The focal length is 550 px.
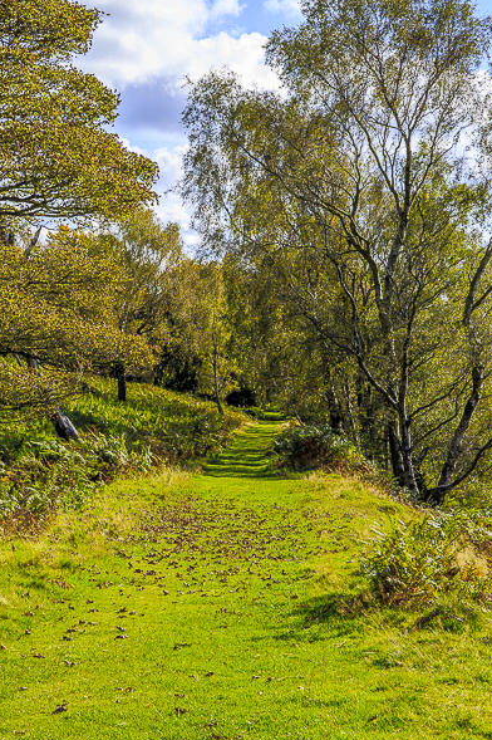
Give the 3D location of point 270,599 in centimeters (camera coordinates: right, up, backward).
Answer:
(35, -336, -828)

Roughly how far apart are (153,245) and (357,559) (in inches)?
1165

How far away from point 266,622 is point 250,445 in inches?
980

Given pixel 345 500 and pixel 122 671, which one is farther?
pixel 345 500

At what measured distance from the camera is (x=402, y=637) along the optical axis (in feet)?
21.0

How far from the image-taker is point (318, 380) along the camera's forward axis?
24.9 meters

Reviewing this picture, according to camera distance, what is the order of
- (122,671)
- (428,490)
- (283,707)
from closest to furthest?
(283,707), (122,671), (428,490)

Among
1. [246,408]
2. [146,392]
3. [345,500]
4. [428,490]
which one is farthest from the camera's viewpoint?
[246,408]

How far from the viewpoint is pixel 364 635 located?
6.61 metres

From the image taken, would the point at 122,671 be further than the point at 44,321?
No

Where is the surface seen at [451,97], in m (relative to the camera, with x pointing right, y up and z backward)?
(6.71, 8.92, -17.57)

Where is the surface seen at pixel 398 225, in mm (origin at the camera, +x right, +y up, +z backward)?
(5339, 5074, -19033)

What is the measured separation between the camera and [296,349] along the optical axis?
24.5m

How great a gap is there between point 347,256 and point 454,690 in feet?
62.6

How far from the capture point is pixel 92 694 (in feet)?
18.2

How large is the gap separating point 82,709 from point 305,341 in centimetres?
1829

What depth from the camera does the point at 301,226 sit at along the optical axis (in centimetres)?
2087

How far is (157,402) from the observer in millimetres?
35915

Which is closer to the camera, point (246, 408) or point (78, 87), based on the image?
point (78, 87)

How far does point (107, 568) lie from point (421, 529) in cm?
534

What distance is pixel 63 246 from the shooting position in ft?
44.6

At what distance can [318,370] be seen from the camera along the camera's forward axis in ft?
78.9

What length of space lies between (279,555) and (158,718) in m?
5.84
